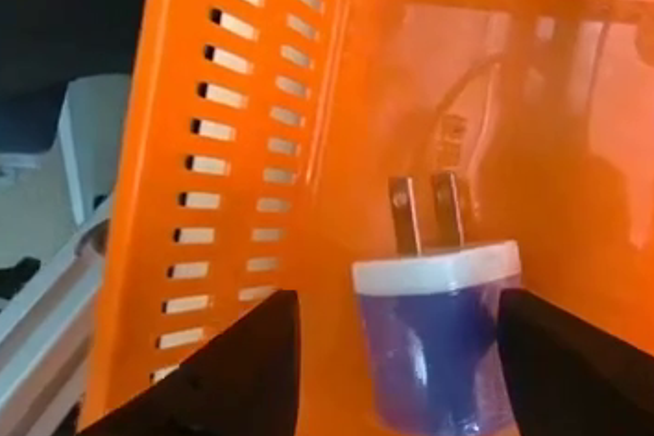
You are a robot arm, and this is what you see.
Along the camera's viewing axis, the blue plug adapter at (433, 337) is 0.123 m out.
The off-center distance of the blue plug adapter at (433, 337) from the gripper centerline is 0.005 m right.
